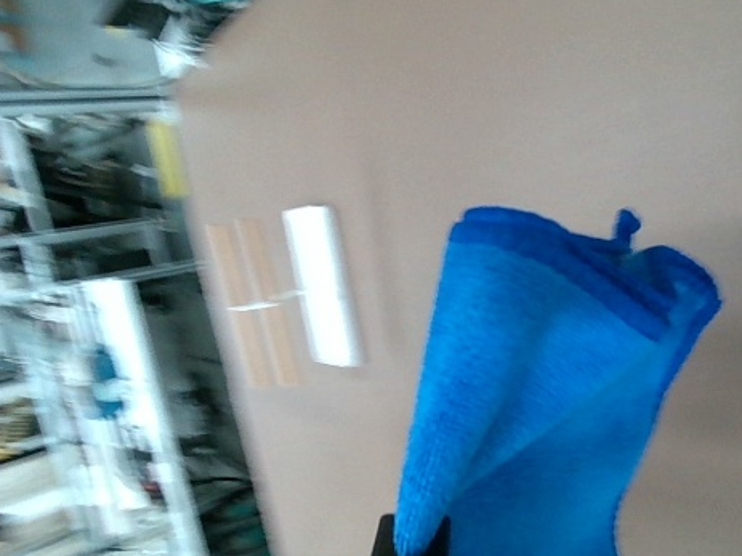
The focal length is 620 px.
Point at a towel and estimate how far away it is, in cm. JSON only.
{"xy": [564, 332], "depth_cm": 16.9}
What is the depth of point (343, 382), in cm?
97.7
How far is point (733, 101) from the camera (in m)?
0.419
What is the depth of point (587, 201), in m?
0.530
